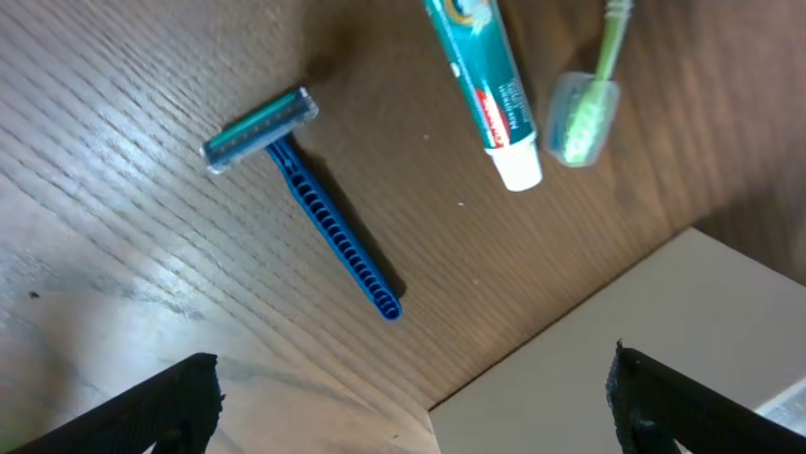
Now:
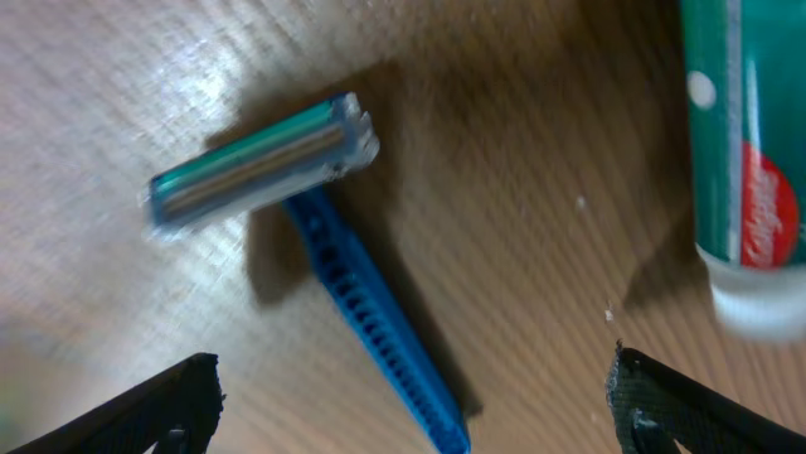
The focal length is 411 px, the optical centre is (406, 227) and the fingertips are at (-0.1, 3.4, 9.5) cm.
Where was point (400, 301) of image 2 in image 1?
[341, 213]
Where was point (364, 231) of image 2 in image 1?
[313, 166]
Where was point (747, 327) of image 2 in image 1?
[519, 185]
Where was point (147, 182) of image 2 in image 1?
[202, 145]
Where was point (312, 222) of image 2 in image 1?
[286, 161]
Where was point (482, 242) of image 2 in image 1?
[380, 168]
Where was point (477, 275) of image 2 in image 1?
[382, 189]
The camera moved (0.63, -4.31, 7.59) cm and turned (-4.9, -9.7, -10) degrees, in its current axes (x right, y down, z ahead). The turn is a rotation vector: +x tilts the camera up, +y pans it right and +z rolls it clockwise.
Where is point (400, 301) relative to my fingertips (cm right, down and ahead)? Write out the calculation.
In image 1: (341, 213)
Lens distortion: small
Without the rotation = (341, 213) rotated by (4.9, 9.7, 10) degrees = (417, 173)
Disparity in y = 173 − 301 = -128 px
Pixels from centre = 173 − 227 = -54 px
Depth = (focal length × move down − pixels from centre × move ahead) ÷ disparity = (411 × (-4.31) − (-54) × 7.59) ÷ (-128) = (-1771.41 − (-409.86)) ÷ (-128) = -1361.55 ÷ (-128) = 10.6 cm
Right of the camera = (x − centre x) × depth ÷ focal length = (400 − 406) × 10.6 ÷ 411 = -0.2 cm
Down from the camera = (y − centre y) × depth ÷ focal length = (301 − 227) × 10.6 ÷ 411 = 1.9 cm
From the fingertips = (right, down, depth) − fingertips = (-0.2, 1.9, 10.6) − (-0.1, 3.4, 9.5) = (-0.1, -1.5, 1.1) cm
Between the fingers? no
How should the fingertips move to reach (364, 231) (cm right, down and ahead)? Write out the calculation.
In image 1: (313, 166)
Lens distortion: small
Without the rotation = (313, 166) rotated by (4.9, 9.7, 10) degrees = (398, 122)
Disparity in y = 122 − 231 = -109 px
Pixels from centre = 122 − 227 = -105 px
Depth = (focal length × move down − pixels from centre × move ahead) ÷ disparity = (411 × (-4.31) − (-105) × 7.59) ÷ (-109) = (-1771.41 − (-796.95)) ÷ (-109) = -974.46 ÷ (-109) = 8.9 cm
Right of the camera = (x − centre x) × depth ÷ focal length = (364 − 406) × 8.9 ÷ 411 = -0.9 cm
Down from the camera = (y − centre y) × depth ÷ focal length = (231 − 227) × 8.9 ÷ 411 = 0.1 cm
From the fingertips = (right, down, depth) − fingertips = (-0.9, 0.1, 8.9) − (-0.1, 3.4, 9.5) = (-0.8, -3.3, -0.6) cm
Between the fingers? no
